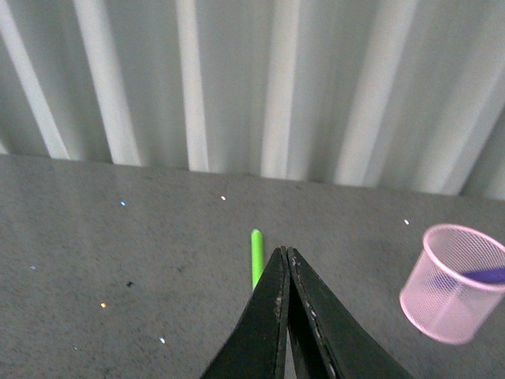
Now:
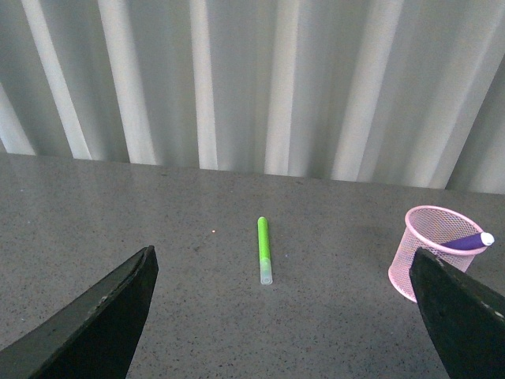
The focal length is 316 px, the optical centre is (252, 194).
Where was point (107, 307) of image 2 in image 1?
on the gripper
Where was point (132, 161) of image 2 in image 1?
[114, 161]
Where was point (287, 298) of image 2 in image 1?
hidden
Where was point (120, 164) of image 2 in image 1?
[100, 165]
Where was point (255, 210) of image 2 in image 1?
[249, 221]
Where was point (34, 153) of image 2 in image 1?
[6, 152]
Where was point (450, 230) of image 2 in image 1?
[476, 256]
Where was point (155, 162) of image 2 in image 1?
[140, 162]
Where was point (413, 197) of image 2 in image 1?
[424, 205]
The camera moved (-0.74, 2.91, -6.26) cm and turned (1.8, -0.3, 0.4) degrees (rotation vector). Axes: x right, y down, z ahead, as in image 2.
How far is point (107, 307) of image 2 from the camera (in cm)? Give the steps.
In image 1: it moves with the camera, so can't triangulate
Estimated depth ≈ 7.1 cm
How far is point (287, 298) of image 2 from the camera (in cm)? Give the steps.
In image 1: hidden, so can't triangulate
Estimated depth ≈ 39.8 cm
